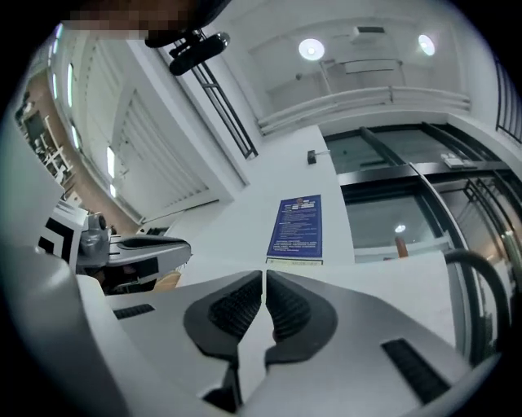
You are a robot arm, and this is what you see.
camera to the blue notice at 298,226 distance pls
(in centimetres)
about 71.1 centimetres
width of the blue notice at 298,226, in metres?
about 0.294 metres
